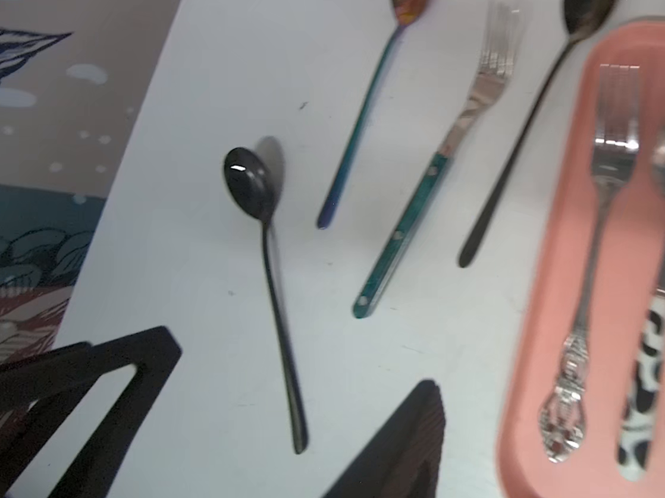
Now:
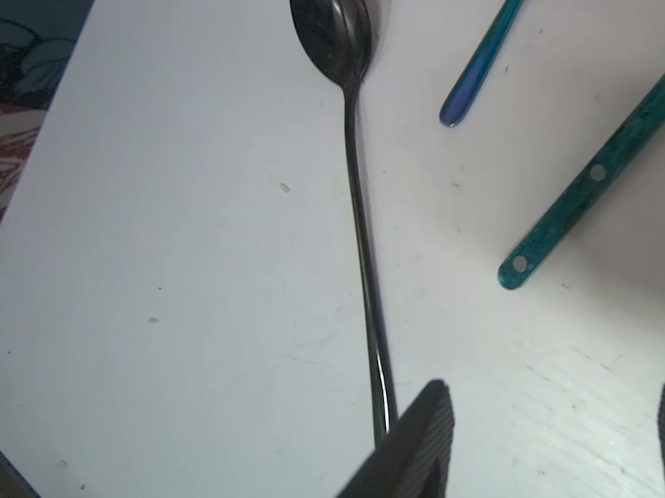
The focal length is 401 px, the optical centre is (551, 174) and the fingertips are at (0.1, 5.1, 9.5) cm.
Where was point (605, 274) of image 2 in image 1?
[412, 295]
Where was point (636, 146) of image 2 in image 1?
[415, 215]
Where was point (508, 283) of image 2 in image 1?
[358, 314]
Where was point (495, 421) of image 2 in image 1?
[362, 406]
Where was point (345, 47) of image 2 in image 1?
[258, 197]
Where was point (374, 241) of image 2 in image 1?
[285, 311]
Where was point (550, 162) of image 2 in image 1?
[378, 236]
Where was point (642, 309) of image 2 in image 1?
[434, 310]
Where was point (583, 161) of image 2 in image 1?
[390, 231]
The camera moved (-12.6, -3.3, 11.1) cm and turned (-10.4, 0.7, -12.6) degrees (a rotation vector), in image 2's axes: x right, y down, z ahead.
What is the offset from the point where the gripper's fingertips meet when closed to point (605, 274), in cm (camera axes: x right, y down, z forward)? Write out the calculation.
Match in image 1: (412, 295)
Lens distortion: small
Without the rotation = (412, 295) rotated by (10.4, -0.7, 12.6) degrees = (396, 187)
Shift in x = 396 - 605 = -209 px
Pixels from centre = 396 - 551 = -155 px
Depth = (focal length × move right - pixels from centre × move ahead) / shift = (401 × (-12.6) - (-155) × 11.1) / (-209) = (-5052.6 - (-1720.5)) / (-209) = -3332.1 / (-209) = 15.9 cm
Right of the camera ≈ 2.1 cm
Down from the camera ≈ 3.7 cm
From the fingertips = (right, down, depth) - fingertips = (2.1, 3.7, 15.9) - (0.1, 5.1, 9.5) = (2.0, -1.4, 6.4) cm
Between the fingers? no
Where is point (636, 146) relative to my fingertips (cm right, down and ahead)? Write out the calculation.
Match in image 1: (415, 215)
Lens distortion: small
Without the rotation = (415, 215) rotated by (10.4, -0.7, 12.6) degrees = (411, 111)
Shift in x = 411 - 636 = -225 px
Pixels from centre = 411 - 551 = -140 px
Depth = (focal length × move right - pixels from centre × move ahead) / shift = (401 × (-12.6) - (-140) × 11.1) / (-225) = (-5052.6 - (-1554)) / (-225) = -3498.6 / (-225) = 15.5 cm
Right of the camera = (x - centre x) × depth / focal length = (636 - 551) × 15.5 / 401 = 3.3 cm
Down from the camera = (y - centre y) × depth / focal length = (146 - 174) × 15.5 / 401 = -1.1 cm
From the fingertips = (right, down, depth) - fingertips = (3.3, -1.1, 15.5) - (0.1, 5.1, 9.5) = (3.2, -6.2, 6.0) cm
Between the fingers? no
